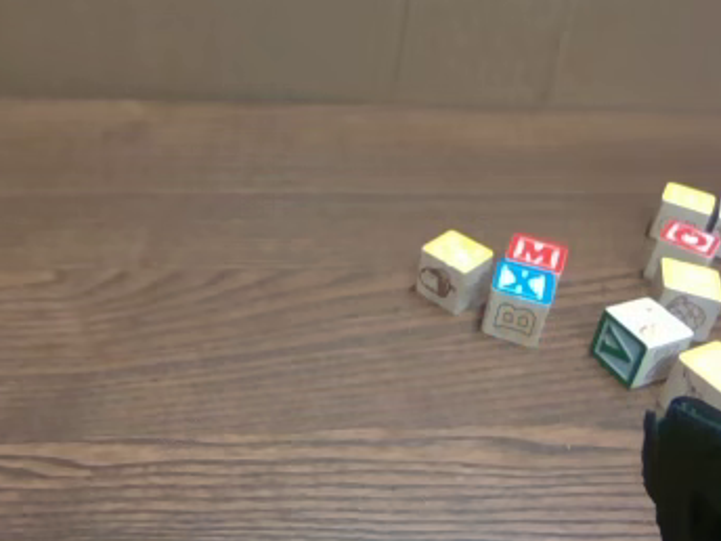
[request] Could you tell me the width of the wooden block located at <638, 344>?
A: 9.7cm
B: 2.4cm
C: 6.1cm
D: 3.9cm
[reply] D: 3.9cm
